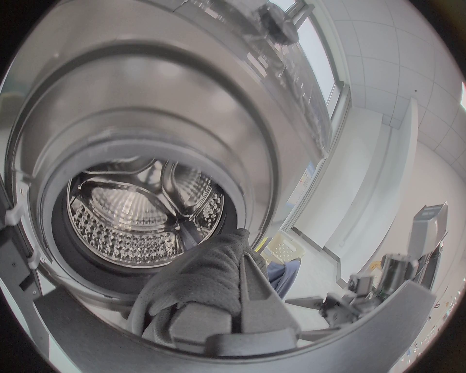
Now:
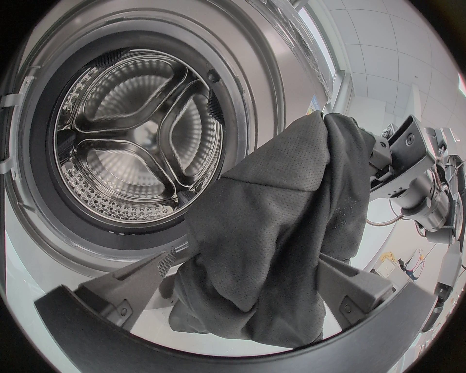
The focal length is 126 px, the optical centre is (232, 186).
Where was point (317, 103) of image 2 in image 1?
[312, 166]
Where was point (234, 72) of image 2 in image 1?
[235, 179]
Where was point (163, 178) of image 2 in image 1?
[165, 210]
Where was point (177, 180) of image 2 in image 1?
[178, 211]
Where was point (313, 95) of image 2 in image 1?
[309, 162]
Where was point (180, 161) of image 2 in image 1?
[181, 195]
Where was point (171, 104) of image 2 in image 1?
hidden
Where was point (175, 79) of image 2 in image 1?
hidden
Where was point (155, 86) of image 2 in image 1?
hidden
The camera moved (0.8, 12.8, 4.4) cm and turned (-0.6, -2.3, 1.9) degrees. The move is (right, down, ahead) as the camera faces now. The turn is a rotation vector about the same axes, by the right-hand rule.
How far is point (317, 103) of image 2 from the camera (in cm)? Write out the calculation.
Same point in image 1: (312, 166)
Lens distortion: too large to triangulate
Depth by eye ≈ 21.6 cm
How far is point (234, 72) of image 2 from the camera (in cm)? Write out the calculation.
Same point in image 1: (235, 179)
Lens distortion: too large to triangulate
Depth by eye ≈ 12.1 cm
